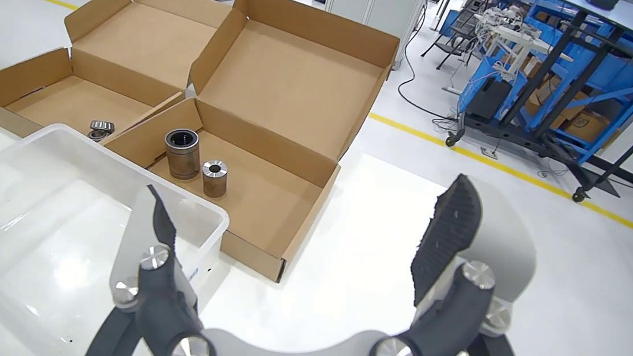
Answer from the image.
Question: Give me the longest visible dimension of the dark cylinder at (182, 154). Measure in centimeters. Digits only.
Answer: 8.4

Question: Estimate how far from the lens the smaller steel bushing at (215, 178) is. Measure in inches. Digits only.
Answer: 16.5

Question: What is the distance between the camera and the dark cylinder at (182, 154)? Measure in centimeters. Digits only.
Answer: 42.4

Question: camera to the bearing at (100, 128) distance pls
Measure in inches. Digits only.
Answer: 18.6

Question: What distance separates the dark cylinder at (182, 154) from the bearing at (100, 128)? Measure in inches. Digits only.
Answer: 7.2

